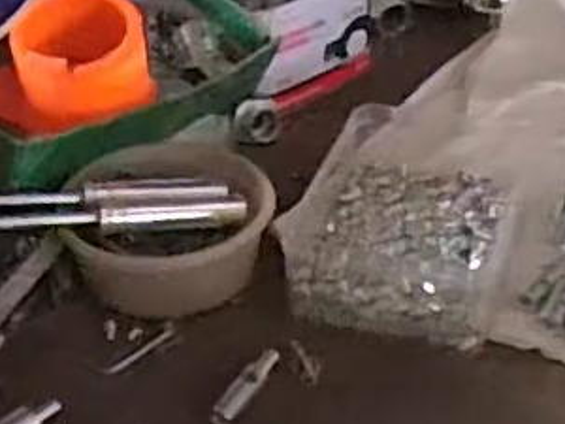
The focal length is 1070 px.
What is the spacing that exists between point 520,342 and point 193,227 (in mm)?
175

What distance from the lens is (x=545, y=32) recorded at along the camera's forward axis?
75.6cm

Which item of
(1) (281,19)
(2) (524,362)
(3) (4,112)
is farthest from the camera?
(1) (281,19)

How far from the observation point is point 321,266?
21.67 inches

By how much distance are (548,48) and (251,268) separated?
29.8 cm

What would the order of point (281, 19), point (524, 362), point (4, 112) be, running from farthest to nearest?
point (281, 19) > point (4, 112) > point (524, 362)

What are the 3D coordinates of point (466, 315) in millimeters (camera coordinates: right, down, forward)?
(87, 50, 524)

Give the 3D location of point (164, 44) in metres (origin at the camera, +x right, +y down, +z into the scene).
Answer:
(-0.078, -0.111, 0.703)

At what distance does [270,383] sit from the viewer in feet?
1.677

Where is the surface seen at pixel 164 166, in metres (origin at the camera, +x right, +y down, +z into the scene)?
(-0.066, -0.025, 0.594)

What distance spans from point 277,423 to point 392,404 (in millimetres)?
56

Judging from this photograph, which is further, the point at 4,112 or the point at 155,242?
the point at 4,112

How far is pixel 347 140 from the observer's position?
63.3cm

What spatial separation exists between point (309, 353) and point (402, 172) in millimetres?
151

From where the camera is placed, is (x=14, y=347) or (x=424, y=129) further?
(x=424, y=129)

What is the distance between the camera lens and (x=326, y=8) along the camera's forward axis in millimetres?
727

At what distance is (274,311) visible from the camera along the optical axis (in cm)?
55.3

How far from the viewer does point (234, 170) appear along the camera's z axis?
1.938 feet

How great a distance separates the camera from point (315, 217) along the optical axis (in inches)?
22.99

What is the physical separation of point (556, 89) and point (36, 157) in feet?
1.096

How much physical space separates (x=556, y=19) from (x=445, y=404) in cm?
36.3

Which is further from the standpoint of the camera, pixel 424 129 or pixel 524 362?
pixel 424 129

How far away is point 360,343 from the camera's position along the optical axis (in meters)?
0.534
